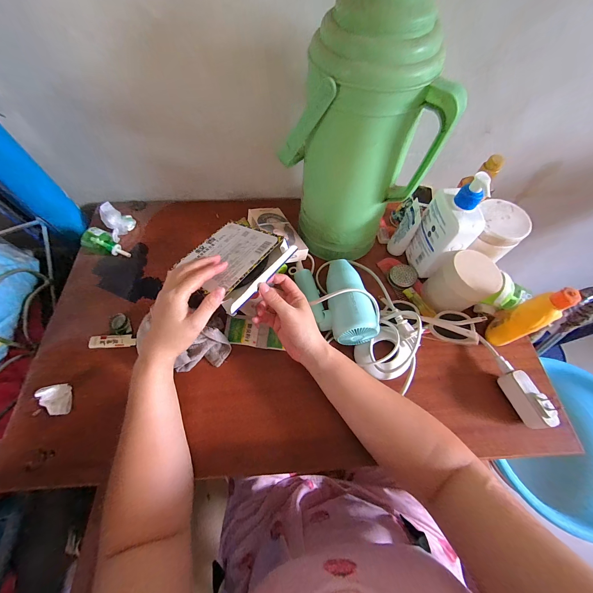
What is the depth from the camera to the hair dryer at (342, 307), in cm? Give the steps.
Edges: (329, 263), (369, 341)
Physical size across the line of sight ≈ 14.1 cm
Size in the image = √((369 − 329)² + (341 − 263)²) = 88 px
Focal length ≈ 260 px
Depth = focal length × physical size / size in the image = 260 × 14.1 / 88 = 41.7 cm
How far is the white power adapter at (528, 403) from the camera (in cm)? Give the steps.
Edges: (506, 372), (550, 428)
Physical size across the line of sight ≈ 9.9 cm
Size in the image = √((550 − 506)² + (428 − 372)²) = 71 px
Depth = focal length × physical size / size in the image = 260 × 9.9 / 71 = 36.3 cm
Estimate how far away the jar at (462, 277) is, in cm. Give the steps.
Edges: (423, 283), (503, 283)
Physical size across the line of sight ≈ 13.0 cm
Size in the image = 503 − 423 = 80 px
Depth = focal length × physical size / size in the image = 260 × 13.0 / 80 = 42.2 cm
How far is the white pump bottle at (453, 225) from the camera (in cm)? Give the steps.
Edges: (490, 180), (408, 263)
Physical size across the line of sight ≈ 18.6 cm
Size in the image = √((490 − 408)² + (263 − 180)²) = 117 px
Depth = focal length × physical size / size in the image = 260 × 18.6 / 117 = 41.3 cm
